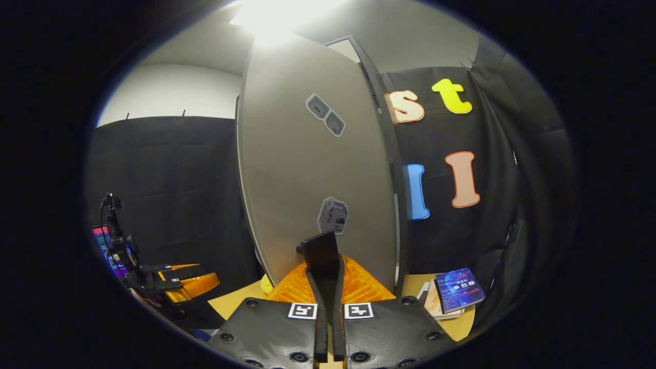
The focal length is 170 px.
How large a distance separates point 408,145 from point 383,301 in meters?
0.83

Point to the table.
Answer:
(230, 302)

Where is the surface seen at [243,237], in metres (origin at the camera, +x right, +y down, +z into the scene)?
(-0.715, 0.459, 1.174)

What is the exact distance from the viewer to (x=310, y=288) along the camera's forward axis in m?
0.09

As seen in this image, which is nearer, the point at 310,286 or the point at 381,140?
the point at 310,286

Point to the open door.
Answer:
(312,169)

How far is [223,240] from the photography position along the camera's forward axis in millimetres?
1038

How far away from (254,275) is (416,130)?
1.66 meters

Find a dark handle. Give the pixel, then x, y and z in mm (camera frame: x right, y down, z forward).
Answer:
(321, 253), at (-7, 58, 118)

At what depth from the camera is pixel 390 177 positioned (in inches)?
10.81

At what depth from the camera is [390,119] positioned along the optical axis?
258 mm

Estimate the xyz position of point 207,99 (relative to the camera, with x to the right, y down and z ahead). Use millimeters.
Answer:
(-1421, -1170, 1248)

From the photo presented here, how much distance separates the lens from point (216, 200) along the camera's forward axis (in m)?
1.06

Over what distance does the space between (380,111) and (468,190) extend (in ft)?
2.37

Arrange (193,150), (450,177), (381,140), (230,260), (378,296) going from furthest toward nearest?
(230,260)
(193,150)
(450,177)
(381,140)
(378,296)

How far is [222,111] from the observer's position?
143.7cm

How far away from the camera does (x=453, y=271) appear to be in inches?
18.33

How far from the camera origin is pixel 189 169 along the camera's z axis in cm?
87.9

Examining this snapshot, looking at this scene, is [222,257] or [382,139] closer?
[382,139]

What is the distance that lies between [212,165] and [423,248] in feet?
5.13
